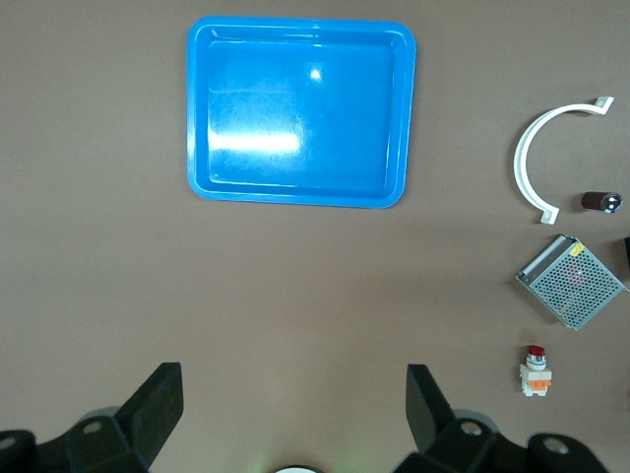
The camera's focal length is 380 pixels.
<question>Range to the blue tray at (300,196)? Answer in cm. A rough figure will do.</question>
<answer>59cm</answer>
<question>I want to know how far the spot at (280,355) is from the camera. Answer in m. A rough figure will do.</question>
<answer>0.66m</answer>
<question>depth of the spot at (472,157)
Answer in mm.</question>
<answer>589mm</answer>
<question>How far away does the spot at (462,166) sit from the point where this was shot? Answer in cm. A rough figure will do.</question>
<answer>59cm</answer>
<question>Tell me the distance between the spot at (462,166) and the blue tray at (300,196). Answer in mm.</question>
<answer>256mm</answer>
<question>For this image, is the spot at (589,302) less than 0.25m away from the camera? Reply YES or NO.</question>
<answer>NO</answer>
